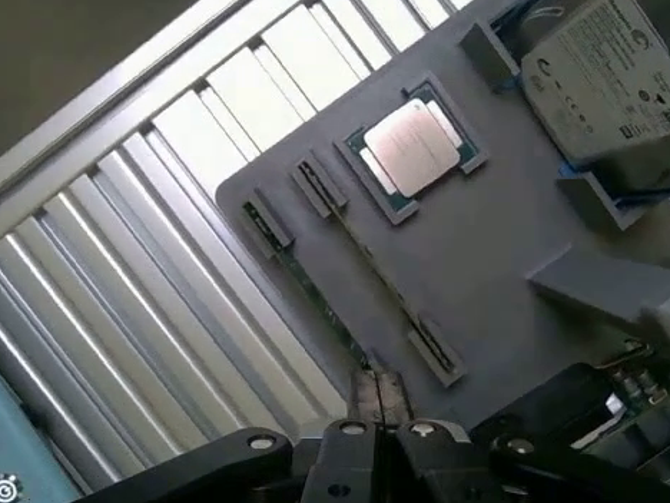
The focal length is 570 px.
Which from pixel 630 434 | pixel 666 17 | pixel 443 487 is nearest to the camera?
pixel 443 487

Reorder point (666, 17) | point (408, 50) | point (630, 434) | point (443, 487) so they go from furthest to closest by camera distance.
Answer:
point (630, 434)
point (408, 50)
point (666, 17)
point (443, 487)

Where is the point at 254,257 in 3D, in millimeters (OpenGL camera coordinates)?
(-46, -3, -322)

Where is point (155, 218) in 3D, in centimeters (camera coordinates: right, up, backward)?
(-10.4, 1.9, -32.4)

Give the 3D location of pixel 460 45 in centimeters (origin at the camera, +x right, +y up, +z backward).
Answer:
(6.9, 11.4, -30.8)

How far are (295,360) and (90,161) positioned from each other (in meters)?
0.165

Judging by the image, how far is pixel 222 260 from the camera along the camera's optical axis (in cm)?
32.5

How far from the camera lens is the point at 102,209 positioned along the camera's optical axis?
1.063 ft

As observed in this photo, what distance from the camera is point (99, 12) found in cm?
113.6

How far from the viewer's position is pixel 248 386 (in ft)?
1.084

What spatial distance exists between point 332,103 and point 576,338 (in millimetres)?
190

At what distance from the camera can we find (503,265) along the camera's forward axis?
0.318 meters

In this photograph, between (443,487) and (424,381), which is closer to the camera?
(443,487)

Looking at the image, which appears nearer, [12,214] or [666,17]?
[666,17]

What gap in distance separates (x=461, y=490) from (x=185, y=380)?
0.269 meters

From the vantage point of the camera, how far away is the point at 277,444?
10.5 cm

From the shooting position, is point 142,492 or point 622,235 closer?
point 142,492

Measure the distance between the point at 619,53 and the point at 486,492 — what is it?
7.38 inches

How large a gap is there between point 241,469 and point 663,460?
11.97 inches

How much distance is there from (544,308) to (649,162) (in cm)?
10.7

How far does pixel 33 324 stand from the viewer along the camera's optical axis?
1.083ft

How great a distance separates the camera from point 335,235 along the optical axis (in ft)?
1.040

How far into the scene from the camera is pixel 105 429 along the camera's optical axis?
334 mm
